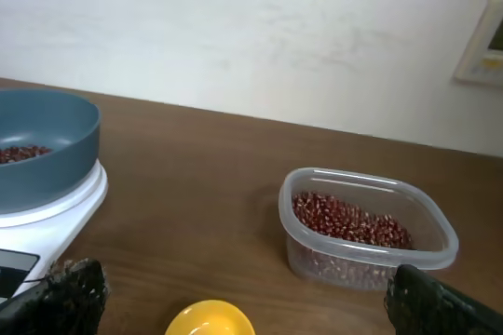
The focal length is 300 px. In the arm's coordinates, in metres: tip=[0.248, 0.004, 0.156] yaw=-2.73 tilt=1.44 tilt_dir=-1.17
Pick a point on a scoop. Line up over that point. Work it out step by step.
Scoop: at (209, 319)
Spot straight below the gripper: below the picture
Gap right in the picture ≈ -0.015 m
Gap up in the picture ≈ 0.066 m
Picture right, in the arm's axes = (cos(yaw), sin(yaw)) = (cos(-2.73), sin(-2.73)) = (-0.916, -0.400)
Picture up, in the arm's axes = (-sin(yaw), cos(yaw)) = (0.400, -0.916)
Move = gap right × picture right + gap up × picture up = -0.015 × (-0.916, -0.400) + 0.066 × (0.400, -0.916) = (0.040, -0.054) m
New position = tip + move = (0.248, 0.004) + (0.040, -0.054) = (0.288, -0.050) m
Length of the move = √(0.040² + (-0.054)²) = 0.067 m
Already lined up (within 0.02 m)? 0.067 ≥ 0.02, so no
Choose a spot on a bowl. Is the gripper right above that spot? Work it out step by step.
Bowl: at (20, 121)
Spot straight below the gripper: below the picture
Gap right in the picture ≈ -0.265 m
Gap up in the picture ≈ 0.262 m
Picture right, in the arm's axes = (cos(yaw), sin(yaw)) = (cos(-2.73), sin(-2.73)) = (-0.916, -0.400)
Picture up, in the arm's axes = (-sin(yaw), cos(yaw)) = (0.400, -0.916)
Move = gap right × picture right + gap up × picture up = -0.265 × (-0.916, -0.400) + 0.262 × (0.400, -0.916) = (0.348, -0.134) m
New position = tip + move = (0.248, 0.004) + (0.348, -0.134) = (0.596, -0.130) m
Length of the move = √(0.348² + (-0.134)²) = 0.373 m
Lined up (within 0.02 m)? 0.373 ≥ 0.02, so no
